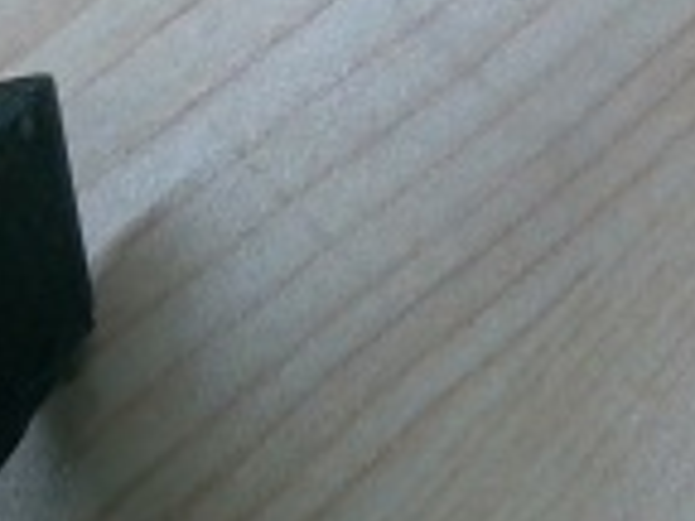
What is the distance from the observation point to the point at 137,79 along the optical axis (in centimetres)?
10.9

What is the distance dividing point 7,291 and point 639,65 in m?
0.061

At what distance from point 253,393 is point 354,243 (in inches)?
0.64

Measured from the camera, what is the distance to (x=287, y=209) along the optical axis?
0.337 ft

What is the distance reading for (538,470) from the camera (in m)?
0.093

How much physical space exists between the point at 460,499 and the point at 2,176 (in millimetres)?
46

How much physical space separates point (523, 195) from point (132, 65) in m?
0.042

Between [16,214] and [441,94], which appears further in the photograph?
[441,94]

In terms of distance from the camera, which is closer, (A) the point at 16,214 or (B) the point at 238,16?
(A) the point at 16,214

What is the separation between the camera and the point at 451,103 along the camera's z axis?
10.3 centimetres

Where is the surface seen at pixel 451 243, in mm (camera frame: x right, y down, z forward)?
(10, -2, 99)

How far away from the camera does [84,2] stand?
112mm

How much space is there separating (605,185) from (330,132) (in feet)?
0.090

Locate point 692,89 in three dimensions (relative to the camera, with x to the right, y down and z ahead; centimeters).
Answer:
(3.4, -1.7, 10.0)

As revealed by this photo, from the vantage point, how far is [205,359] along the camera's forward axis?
0.100m

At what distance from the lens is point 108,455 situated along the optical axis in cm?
9.9

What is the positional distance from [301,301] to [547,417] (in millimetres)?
25

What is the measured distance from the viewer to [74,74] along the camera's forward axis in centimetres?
11.0

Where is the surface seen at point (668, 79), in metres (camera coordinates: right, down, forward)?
(0.032, -0.018, 0.100)

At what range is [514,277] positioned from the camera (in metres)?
0.098
